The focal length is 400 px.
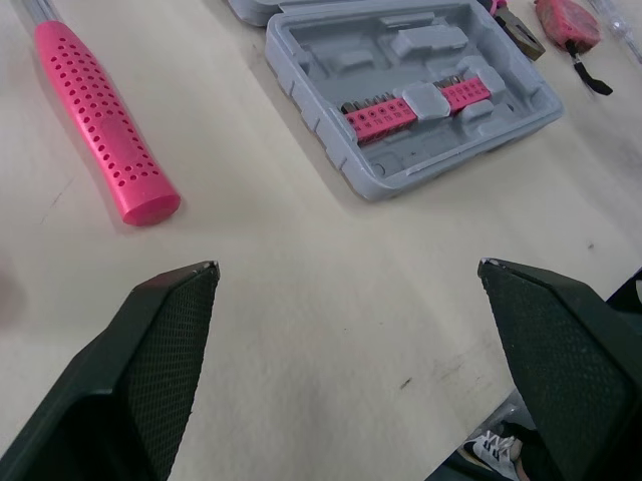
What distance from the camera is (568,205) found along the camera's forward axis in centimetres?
27.2

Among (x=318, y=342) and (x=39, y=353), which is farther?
(x=318, y=342)

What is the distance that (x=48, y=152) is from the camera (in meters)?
0.161

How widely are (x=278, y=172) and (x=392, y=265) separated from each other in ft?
0.240

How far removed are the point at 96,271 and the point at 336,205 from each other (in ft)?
0.360

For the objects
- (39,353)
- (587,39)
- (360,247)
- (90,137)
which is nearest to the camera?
(39,353)

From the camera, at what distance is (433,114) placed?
23.2 cm

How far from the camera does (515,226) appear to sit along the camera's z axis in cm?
24.2

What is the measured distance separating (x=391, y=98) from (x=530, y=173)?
0.118 metres

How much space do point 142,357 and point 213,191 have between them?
0.125 m

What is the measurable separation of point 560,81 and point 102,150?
37.2cm

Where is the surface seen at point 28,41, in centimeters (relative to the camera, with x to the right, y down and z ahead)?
(-12.9, -9.0, 17.9)

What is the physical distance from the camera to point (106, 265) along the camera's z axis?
0.150m

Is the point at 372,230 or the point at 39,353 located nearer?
the point at 39,353

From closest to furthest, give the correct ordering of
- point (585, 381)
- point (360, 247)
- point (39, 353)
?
point (585, 381) → point (39, 353) → point (360, 247)

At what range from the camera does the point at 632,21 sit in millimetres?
460

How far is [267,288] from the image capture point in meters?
0.169

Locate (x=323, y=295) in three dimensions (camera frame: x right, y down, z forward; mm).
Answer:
(3, 24, 177)

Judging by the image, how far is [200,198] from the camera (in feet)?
0.576

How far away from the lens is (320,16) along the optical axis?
236 millimetres

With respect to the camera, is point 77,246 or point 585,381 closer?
point 585,381

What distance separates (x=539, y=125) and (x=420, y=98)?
0.333ft

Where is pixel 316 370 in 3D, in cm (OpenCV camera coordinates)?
(0.0, 5.3, 16.2)
